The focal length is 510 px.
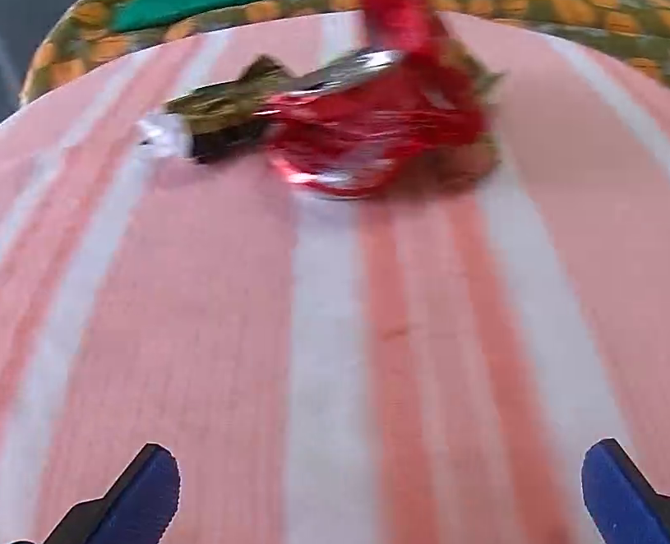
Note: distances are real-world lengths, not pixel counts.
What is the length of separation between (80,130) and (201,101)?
147 millimetres

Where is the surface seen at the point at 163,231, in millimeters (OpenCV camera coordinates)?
(-82, -20, 230)

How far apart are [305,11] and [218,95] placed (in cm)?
28.4

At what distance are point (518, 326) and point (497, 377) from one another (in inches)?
0.93

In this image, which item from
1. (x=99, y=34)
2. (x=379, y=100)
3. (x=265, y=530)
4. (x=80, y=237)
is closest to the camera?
(x=265, y=530)

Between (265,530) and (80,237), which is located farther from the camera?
(80,237)

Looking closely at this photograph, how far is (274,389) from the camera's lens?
16.0cm

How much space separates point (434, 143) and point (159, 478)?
0.570 ft

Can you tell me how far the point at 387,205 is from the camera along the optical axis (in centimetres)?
22.3

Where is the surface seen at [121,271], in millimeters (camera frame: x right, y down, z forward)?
(-96, -2, 213)

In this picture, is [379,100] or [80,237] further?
[80,237]

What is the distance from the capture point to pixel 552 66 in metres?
0.34

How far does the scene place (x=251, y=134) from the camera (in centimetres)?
26.6

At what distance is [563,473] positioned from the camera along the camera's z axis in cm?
12.6

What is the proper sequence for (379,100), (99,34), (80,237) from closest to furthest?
(379,100)
(80,237)
(99,34)

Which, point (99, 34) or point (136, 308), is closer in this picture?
point (136, 308)

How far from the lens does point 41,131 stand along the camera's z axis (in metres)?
0.36

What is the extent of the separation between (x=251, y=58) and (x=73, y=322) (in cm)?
27.8

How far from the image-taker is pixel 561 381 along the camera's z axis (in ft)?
0.49

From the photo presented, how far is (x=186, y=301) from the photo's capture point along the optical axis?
195 millimetres

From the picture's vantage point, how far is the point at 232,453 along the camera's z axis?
0.14m

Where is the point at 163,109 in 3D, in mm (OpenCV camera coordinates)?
(-95, -89, 255)

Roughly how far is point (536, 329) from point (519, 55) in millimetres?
278
